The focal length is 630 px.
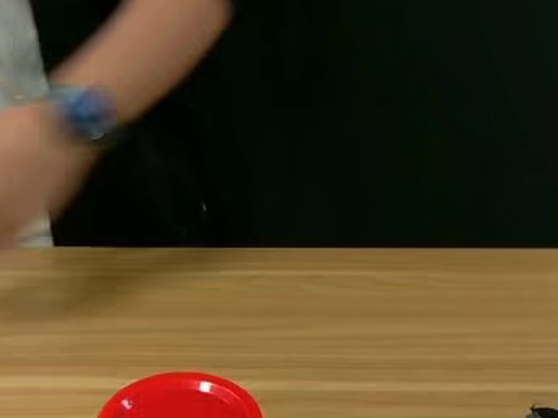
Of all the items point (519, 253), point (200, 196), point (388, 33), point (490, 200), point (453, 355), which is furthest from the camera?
point (490, 200)

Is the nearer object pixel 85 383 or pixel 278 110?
pixel 85 383

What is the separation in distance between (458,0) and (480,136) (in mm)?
184

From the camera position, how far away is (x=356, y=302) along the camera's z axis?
21.63 inches

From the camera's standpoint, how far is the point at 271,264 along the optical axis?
61.6 cm

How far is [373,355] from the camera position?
47.4 cm

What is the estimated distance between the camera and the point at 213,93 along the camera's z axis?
2.589 feet

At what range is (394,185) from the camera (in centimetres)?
89.2

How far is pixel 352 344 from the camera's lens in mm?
487

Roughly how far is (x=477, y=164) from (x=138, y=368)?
24.16 inches

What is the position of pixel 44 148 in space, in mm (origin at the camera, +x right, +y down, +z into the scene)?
(-174, -45, 452)

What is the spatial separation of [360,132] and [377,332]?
406 mm

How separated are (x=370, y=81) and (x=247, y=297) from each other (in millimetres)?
400

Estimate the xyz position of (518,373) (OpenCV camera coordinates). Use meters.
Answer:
(0.166, 0.116, 0.459)

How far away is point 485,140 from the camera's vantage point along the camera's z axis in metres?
0.889

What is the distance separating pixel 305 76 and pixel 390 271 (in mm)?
317

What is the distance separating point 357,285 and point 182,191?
0.234 metres

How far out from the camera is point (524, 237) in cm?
95.5

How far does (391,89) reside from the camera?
845 millimetres

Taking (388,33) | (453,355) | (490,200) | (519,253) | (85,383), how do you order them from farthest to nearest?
1. (490,200)
2. (388,33)
3. (519,253)
4. (453,355)
5. (85,383)

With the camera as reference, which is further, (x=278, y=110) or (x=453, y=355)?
(x=278, y=110)

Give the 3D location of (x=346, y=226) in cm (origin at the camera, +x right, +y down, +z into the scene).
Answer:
(9.2, 2.4, 89.7)

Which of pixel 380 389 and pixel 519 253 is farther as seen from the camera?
pixel 519 253
